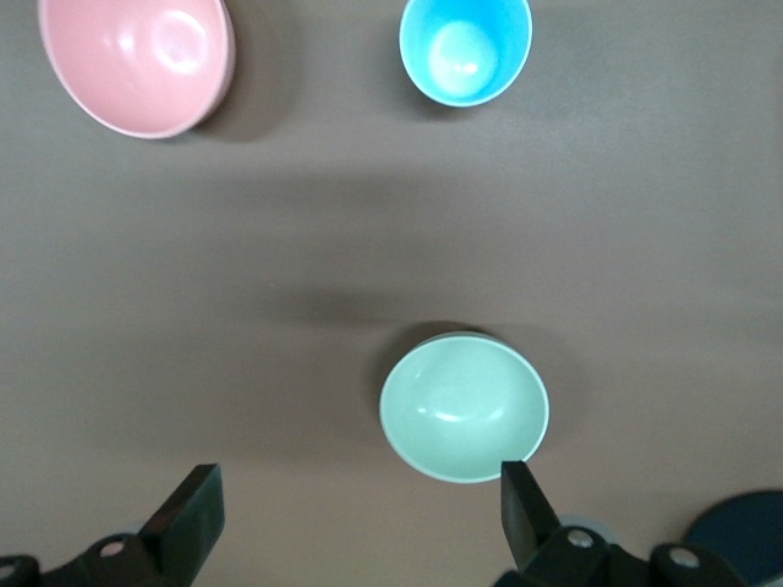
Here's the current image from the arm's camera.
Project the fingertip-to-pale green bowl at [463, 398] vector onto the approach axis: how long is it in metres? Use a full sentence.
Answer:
The remaining forward travel before the fingers are even with the pale green bowl at [463, 398] is 0.254 m.
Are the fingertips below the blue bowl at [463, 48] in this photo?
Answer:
Yes.
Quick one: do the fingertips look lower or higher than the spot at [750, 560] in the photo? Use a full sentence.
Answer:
The fingertips are higher in the photo.
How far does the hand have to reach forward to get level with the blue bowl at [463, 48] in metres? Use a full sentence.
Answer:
Ignoring sideways offset, the blue bowl at [463, 48] is ahead of the fingertips along the gripper's pointing direction by 0.206 m.
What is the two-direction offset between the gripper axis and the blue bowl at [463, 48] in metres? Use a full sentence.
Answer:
To point right at the blue bowl at [463, 48], I need to shift 0.063 m right and 0.218 m up.
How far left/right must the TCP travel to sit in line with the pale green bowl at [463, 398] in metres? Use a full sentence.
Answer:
Measured sideways from the fingers, the position of the pale green bowl at [463, 398] is 0.075 m right.
